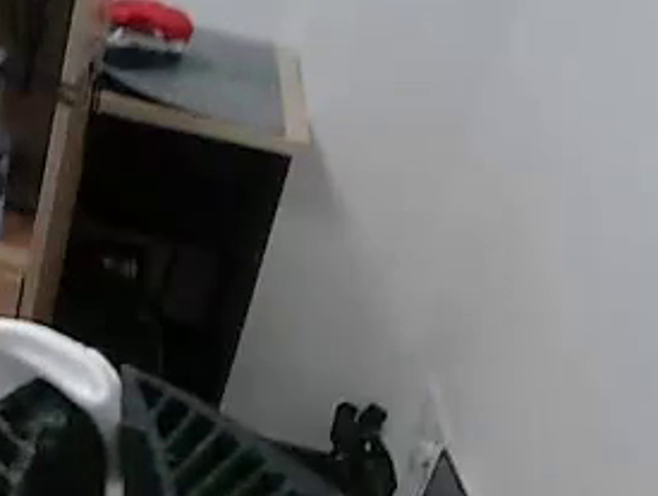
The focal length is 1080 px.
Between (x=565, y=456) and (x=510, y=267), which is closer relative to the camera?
(x=565, y=456)

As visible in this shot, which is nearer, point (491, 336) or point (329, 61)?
point (491, 336)

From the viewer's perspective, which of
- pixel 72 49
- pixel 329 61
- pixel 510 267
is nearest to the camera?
pixel 72 49

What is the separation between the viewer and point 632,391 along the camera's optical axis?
41.51 inches

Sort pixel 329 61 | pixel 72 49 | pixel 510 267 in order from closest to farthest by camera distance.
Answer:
1. pixel 72 49
2. pixel 510 267
3. pixel 329 61

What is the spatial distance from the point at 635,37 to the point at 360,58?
1.858 ft

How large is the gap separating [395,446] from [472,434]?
0.31m

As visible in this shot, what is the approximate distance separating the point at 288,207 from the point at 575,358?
681mm

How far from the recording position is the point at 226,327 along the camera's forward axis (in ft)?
5.59

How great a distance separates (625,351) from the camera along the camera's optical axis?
1.08m

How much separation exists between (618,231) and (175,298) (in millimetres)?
768

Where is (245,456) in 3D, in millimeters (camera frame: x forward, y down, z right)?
(108, 21, -8)

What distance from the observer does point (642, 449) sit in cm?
102.1

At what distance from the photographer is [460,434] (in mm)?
1444

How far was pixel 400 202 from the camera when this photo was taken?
5.744 feet

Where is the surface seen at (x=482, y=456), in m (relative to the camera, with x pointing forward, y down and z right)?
(1.356, 0.249, 0.180)

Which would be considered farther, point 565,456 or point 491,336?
point 491,336

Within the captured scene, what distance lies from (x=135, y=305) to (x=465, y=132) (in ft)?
1.88

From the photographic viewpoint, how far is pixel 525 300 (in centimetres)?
133.9

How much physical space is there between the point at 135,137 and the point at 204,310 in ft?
1.03

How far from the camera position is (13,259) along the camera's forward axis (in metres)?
1.18

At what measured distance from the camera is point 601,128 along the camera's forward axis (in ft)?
4.03

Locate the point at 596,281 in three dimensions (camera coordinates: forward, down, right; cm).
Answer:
(116.9, 3.3, 27.2)
